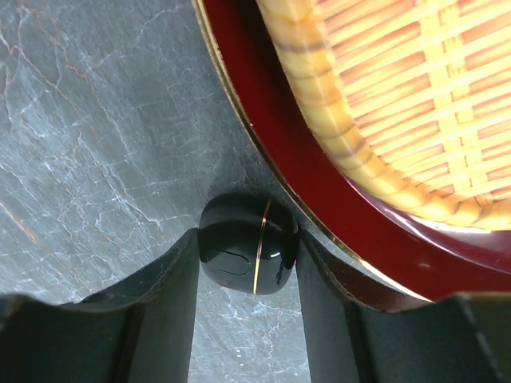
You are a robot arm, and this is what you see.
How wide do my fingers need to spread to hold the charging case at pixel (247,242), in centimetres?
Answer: 4.5
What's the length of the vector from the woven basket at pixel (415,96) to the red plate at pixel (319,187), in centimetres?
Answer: 4.3
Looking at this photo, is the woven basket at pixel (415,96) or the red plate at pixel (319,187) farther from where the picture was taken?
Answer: red plate
